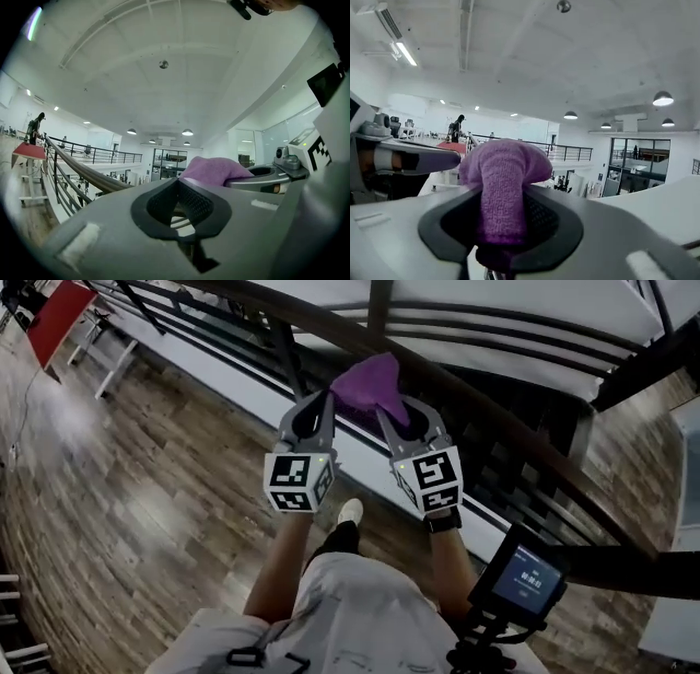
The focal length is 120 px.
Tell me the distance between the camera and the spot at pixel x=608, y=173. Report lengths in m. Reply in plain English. Looks like 6.78 m.
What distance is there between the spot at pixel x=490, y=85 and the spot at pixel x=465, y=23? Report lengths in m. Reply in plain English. ~2.63 m
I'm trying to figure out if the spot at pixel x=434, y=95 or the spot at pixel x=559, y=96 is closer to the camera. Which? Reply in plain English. The spot at pixel x=434, y=95, by the look of it.
